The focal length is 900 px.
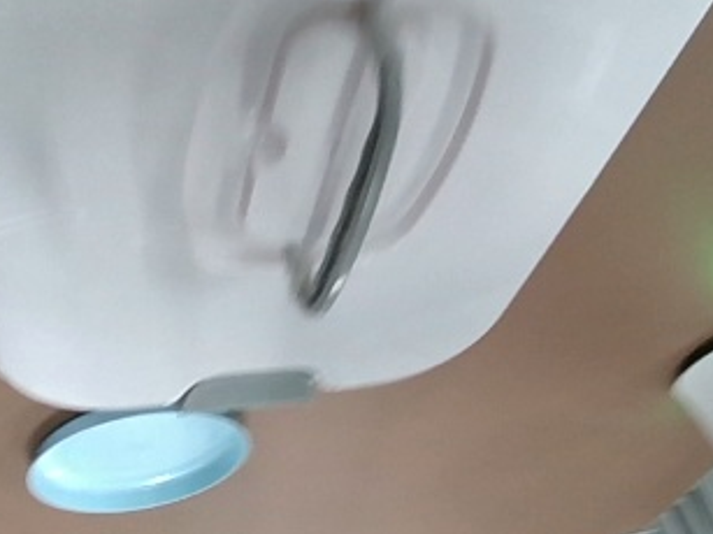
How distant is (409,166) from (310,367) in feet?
0.420

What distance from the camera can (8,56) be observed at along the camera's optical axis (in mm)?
239

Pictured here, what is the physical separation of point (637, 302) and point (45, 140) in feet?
2.063

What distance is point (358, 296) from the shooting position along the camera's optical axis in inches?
14.83

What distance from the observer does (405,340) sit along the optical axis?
1.362 feet

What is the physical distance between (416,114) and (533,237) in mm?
102

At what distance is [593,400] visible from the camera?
936mm

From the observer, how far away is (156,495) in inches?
31.44

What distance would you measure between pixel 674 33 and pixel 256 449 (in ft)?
1.966

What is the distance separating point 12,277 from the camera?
1.003 ft

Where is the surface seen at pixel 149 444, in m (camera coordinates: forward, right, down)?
(0.746, -0.175, 0.150)

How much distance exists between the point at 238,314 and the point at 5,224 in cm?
10.5

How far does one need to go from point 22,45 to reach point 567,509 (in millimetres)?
1127

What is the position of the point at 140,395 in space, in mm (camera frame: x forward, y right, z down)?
(388, -95, 57)

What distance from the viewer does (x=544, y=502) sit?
1.168 metres

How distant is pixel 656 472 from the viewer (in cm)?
118.9

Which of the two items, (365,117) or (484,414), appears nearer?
(365,117)

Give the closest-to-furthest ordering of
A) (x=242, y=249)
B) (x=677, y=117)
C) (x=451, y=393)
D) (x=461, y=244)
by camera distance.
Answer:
(x=242, y=249) < (x=461, y=244) < (x=677, y=117) < (x=451, y=393)

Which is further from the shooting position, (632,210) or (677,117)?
(632,210)

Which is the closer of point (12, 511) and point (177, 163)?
point (177, 163)

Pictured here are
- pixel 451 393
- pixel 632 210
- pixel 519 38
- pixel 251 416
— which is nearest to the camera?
pixel 519 38

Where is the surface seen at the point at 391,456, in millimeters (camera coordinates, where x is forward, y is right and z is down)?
(915, 35, 195)

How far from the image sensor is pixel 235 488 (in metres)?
0.875
